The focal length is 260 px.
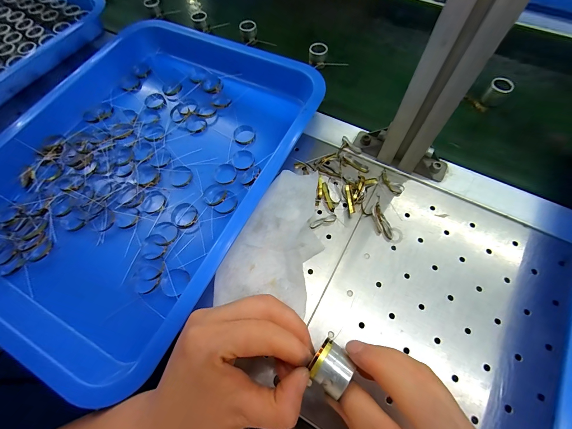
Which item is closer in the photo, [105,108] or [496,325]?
[496,325]

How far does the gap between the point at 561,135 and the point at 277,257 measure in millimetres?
367

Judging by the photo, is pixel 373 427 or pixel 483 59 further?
pixel 483 59

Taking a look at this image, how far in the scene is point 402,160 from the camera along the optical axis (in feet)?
0.914

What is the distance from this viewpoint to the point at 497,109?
333mm

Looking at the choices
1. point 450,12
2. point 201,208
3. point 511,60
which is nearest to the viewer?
point 450,12

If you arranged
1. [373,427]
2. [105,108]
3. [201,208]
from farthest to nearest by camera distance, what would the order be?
[105,108]
[201,208]
[373,427]

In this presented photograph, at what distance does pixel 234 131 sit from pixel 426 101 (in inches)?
8.00

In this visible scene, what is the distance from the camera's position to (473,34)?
165mm

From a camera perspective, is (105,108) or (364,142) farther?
(105,108)

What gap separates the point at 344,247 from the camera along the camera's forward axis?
0.259m

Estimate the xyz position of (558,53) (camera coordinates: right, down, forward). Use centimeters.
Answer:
(37.1, -21.9, 36.0)

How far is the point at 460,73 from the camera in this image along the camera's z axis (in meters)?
0.185

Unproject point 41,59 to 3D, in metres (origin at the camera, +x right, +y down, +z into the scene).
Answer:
(-0.329, -0.209, 0.356)

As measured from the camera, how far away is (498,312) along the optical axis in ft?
0.752

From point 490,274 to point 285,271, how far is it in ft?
0.617

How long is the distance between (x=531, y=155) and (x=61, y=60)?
2.058 feet

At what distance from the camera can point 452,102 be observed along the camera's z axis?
20.4 centimetres

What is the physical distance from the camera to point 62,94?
31.4 cm

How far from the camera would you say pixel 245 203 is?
0.243 m

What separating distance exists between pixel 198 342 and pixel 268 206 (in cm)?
14.6

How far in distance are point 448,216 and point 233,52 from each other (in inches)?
12.44

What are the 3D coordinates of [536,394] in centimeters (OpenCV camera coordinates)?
(19.5, 14.0, 20.6)
